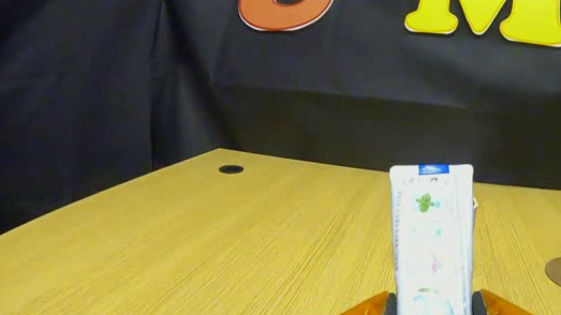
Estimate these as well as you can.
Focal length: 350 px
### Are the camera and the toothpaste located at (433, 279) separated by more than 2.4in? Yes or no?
yes

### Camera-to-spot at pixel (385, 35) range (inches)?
24.8

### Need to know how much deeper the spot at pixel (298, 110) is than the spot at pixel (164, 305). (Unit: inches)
17.9

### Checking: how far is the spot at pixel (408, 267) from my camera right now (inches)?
4.9

